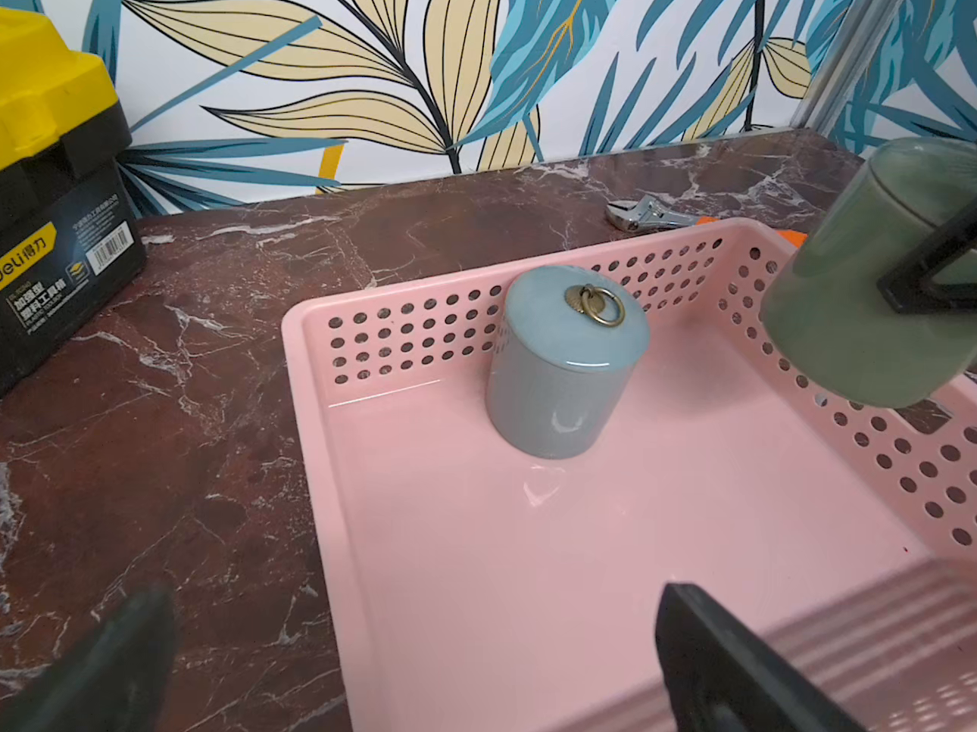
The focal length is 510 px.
Question: Project the fingertip-to-blue-grey tea canister at (565,370) vector onto the approach axis: how long is it? In mm, please.
Answer: 160 mm

Question: What's the lateral misalignment of the green tea canister at (853,338) relative to the jaws? In mm, please.
Answer: right 192 mm

Question: Do you need to move left to be aligned with the blue-grey tea canister at (565,370)?
Answer: no

Question: How deep is the green tea canister at (853,338) relative to the fingertips, in the gripper's pointing direction? In mm, please.
Answer: 132 mm

